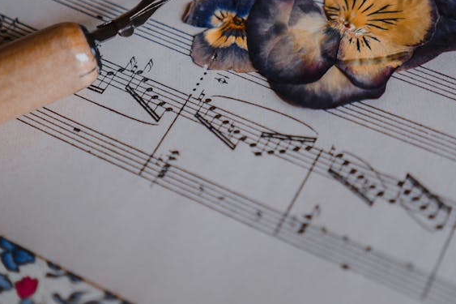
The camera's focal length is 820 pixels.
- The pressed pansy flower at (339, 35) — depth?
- about 0.200 metres
